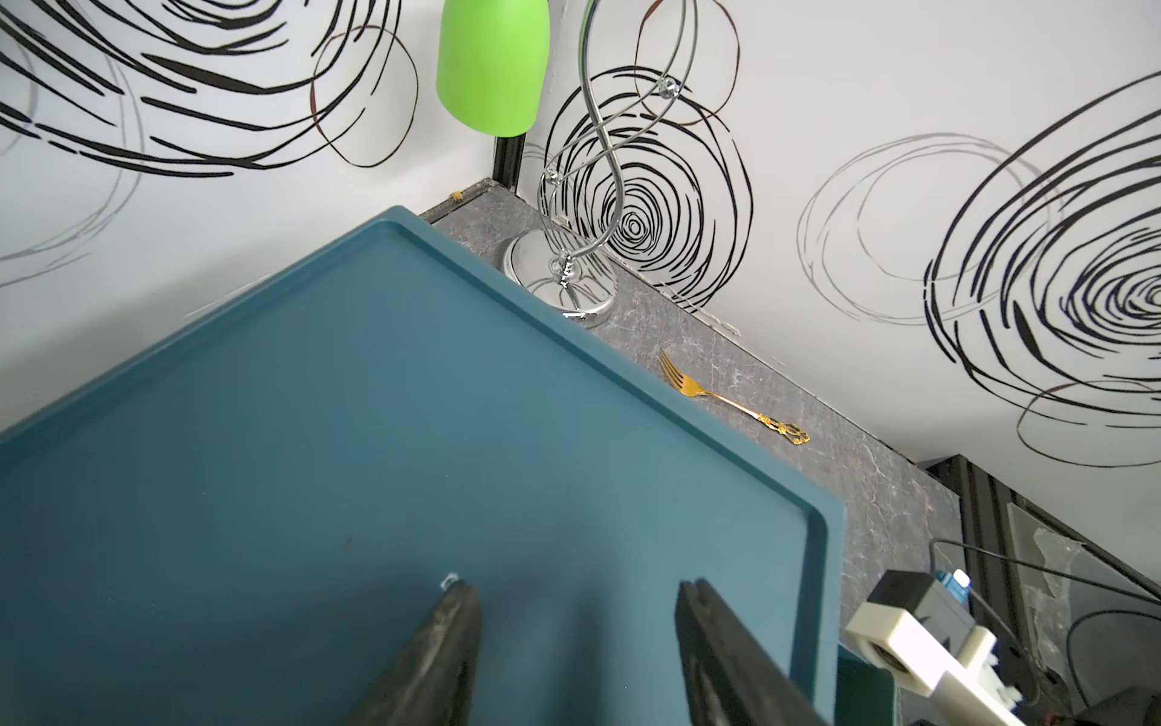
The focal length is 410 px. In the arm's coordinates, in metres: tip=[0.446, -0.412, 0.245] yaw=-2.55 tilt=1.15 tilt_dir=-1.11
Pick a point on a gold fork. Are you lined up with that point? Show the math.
Gold fork: at (783, 429)
Spot straight below the gripper: (557, 612)
Gap right in the image ≈ 0.316 m
Gap up in the image ≈ 0.218 m
Image right, in the arm's axes = (cos(yaw), sin(yaw)) = (cos(-2.55), sin(-2.55)) = (-0.830, -0.558)
Image up, in the arm's axes = (-sin(yaw), cos(yaw)) = (0.558, -0.830)
Move = gap right × image right + gap up × image up = 0.316 × (-0.830, -0.558) + 0.218 × (0.558, -0.830) = (-0.141, -0.357) m
Target = tip + move = (0.446, -0.412) + (-0.141, -0.357) = (0.305, -0.769) m
Length of the move = √((-0.141)² + (-0.357)²) = 0.384 m
Lined up (within 0.02 m)? 0.384 ≥ 0.02, so no
